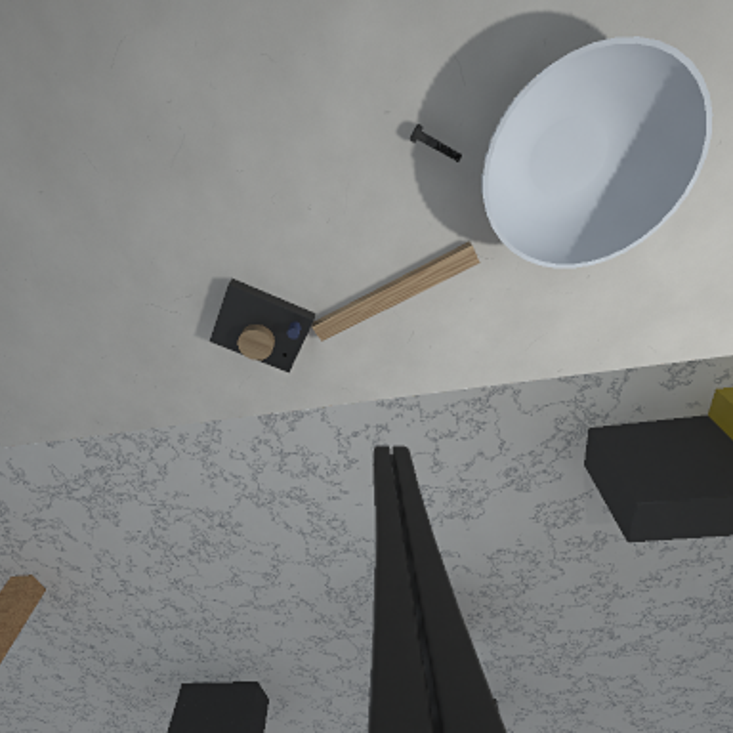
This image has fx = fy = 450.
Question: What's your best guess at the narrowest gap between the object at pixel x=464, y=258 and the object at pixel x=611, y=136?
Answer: 1.1 inches

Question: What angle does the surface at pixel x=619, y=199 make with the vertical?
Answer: 48°

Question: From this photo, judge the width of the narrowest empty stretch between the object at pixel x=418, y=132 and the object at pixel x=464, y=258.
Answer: 2.4 inches

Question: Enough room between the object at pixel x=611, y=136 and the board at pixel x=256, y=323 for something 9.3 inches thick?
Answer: Nope

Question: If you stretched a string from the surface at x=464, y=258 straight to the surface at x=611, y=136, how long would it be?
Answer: 4.8 inches

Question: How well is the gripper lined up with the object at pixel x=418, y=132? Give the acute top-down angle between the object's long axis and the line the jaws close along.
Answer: 25°

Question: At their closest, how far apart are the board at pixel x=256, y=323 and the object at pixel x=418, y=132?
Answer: 6.1 inches

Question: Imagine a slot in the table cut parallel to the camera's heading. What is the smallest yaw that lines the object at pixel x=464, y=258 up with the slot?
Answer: 62°

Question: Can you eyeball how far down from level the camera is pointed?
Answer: 57°

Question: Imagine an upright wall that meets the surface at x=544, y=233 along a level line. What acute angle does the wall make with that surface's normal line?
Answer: 47°

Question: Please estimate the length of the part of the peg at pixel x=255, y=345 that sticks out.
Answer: 0.4 inches

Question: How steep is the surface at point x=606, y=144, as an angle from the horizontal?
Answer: 2°

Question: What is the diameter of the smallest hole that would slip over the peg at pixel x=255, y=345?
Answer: 1.2 inches

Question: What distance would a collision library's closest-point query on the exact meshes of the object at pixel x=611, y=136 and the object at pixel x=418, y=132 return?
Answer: 0.8 inches

